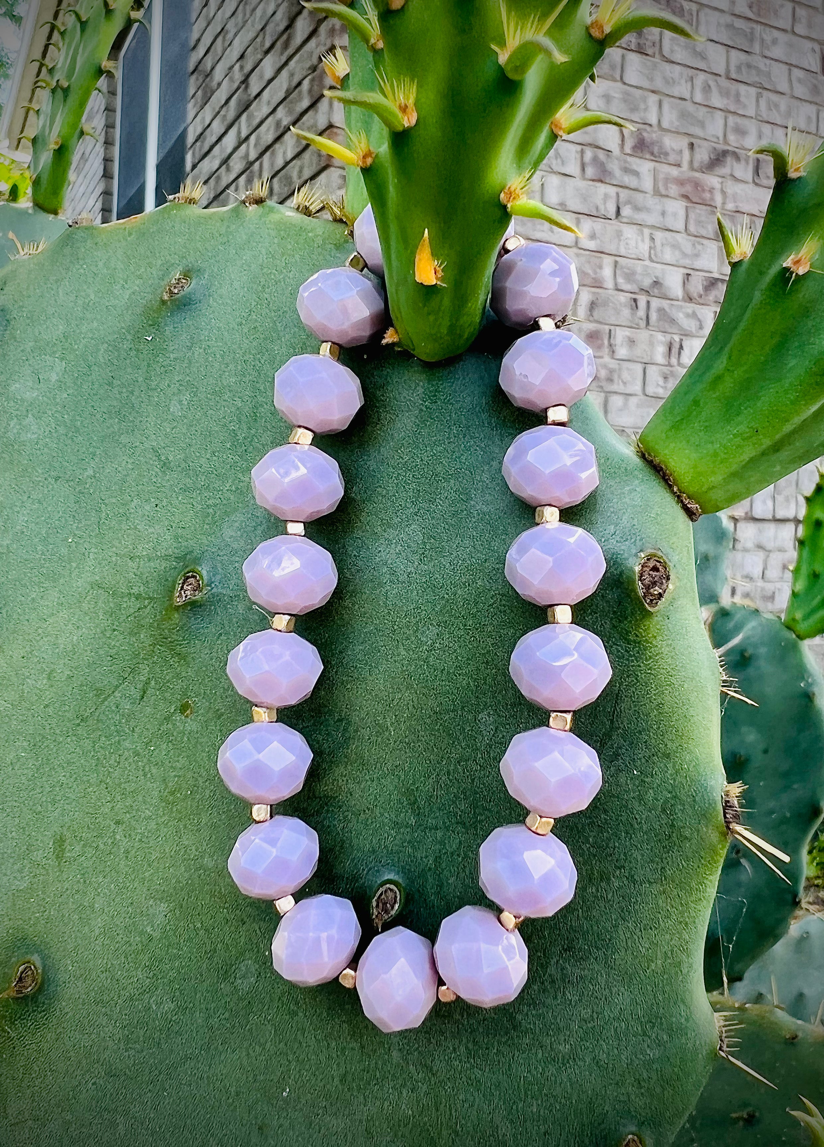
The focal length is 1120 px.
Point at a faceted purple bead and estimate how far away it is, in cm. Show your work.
Position in the image: (397, 980)
Endpoints: (394, 1030), (400, 928)
Size in pixels = √((400 - 394)² + (1030 - 928)²) = 102 px
Actual size ≈ 1.0 cm
Depth = focal length · actual size / size in pixels = 1120 · 1.0 / 102 = 11.0 cm
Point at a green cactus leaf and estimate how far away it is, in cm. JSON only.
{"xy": [650, 21], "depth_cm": 10.0}
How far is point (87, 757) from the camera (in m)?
0.128
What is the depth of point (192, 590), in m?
0.129
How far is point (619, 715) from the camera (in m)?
0.119
